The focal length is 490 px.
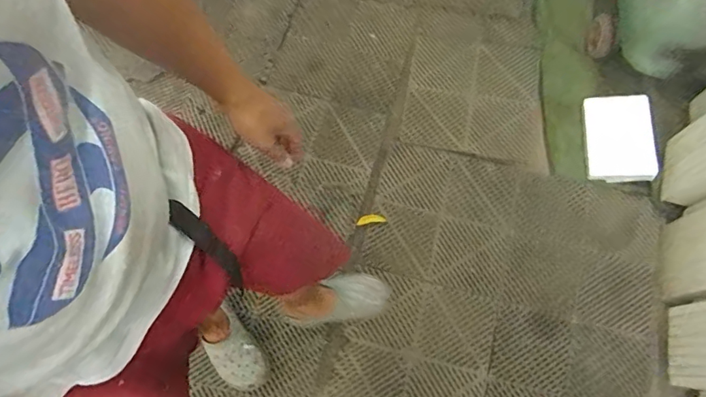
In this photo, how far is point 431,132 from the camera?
150.9 cm

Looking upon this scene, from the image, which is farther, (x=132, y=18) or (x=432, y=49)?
(x=432, y=49)

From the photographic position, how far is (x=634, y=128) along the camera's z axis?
1394 mm

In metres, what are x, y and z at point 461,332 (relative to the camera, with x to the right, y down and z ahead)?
(0.293, 0.364, 1.325)

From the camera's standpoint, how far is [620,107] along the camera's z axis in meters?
1.423

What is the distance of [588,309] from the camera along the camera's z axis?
1316mm

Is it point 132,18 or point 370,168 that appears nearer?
point 132,18

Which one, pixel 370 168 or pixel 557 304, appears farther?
pixel 370 168

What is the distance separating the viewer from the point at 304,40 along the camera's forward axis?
1.634m

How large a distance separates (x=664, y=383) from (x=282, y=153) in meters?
1.188

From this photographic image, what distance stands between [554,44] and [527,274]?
0.775 m

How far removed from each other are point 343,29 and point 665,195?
3.605ft

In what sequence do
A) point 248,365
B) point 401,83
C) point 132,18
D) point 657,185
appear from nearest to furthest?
point 132,18, point 248,365, point 657,185, point 401,83

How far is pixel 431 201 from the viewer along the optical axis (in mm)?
1436

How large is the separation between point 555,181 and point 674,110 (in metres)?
0.445

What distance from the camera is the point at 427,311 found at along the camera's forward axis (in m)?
1.347

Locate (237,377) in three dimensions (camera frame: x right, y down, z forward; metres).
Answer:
(-0.290, 0.450, 1.232)

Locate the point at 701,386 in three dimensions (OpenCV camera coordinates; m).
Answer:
(0.802, 0.434, 1.126)

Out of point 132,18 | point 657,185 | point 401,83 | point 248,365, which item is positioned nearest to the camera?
point 132,18

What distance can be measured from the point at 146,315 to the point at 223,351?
768mm

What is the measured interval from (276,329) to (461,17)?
1188 mm

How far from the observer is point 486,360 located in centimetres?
130.1

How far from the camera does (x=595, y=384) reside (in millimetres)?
1264
